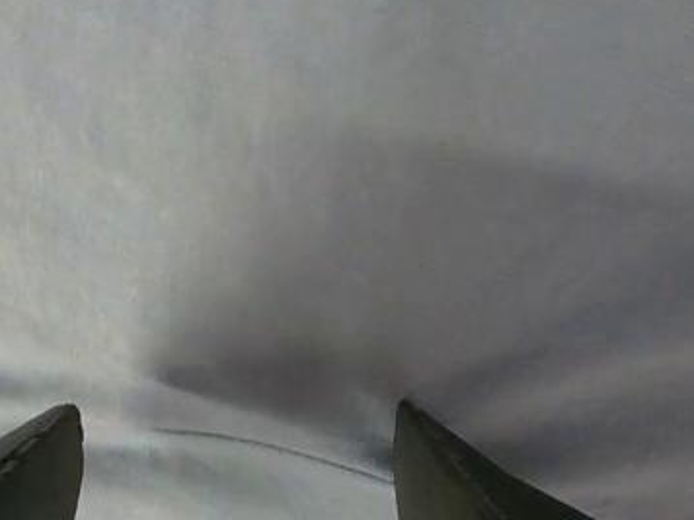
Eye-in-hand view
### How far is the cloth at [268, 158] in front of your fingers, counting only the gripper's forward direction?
2.1 centimeters

